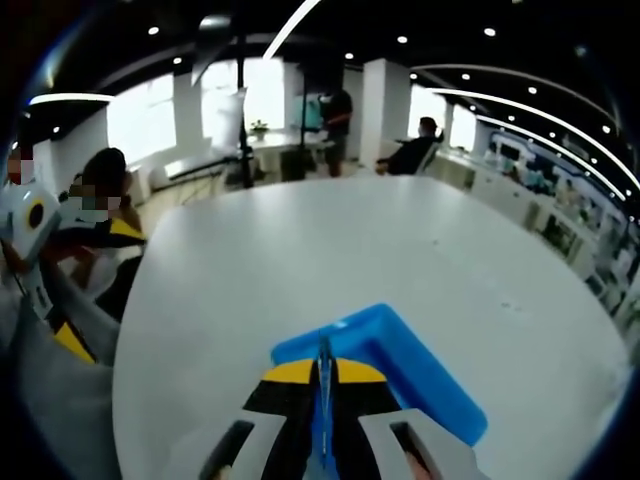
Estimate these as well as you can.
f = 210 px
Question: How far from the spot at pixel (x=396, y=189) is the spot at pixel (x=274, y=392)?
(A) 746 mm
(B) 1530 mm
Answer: A

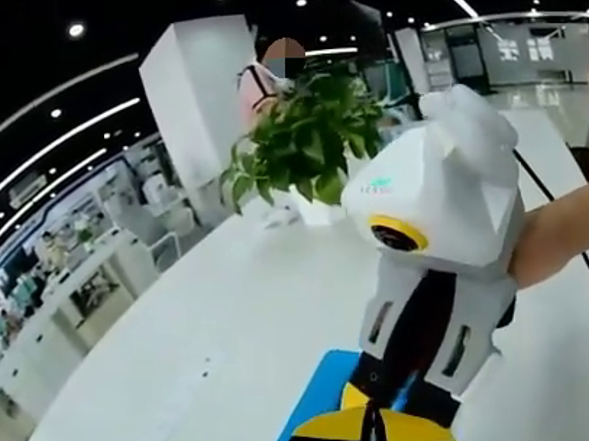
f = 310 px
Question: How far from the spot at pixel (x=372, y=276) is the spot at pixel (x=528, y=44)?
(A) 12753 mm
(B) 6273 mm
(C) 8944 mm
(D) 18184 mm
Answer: B

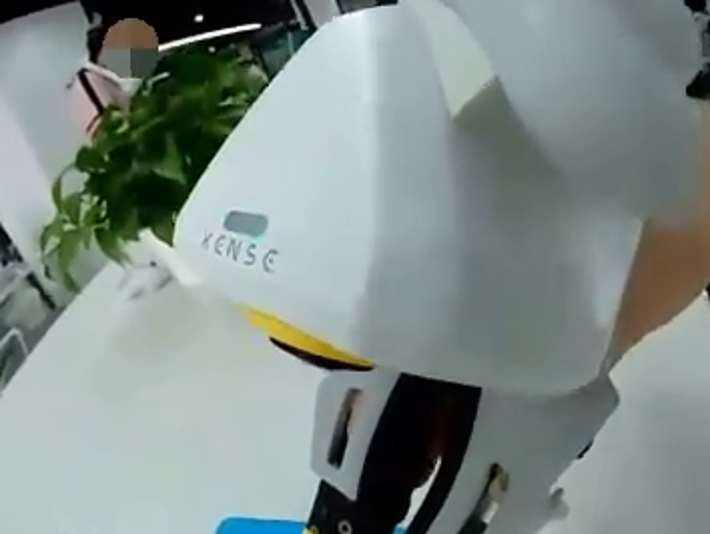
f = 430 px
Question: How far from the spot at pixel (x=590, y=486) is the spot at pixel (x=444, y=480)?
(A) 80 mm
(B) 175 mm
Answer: B

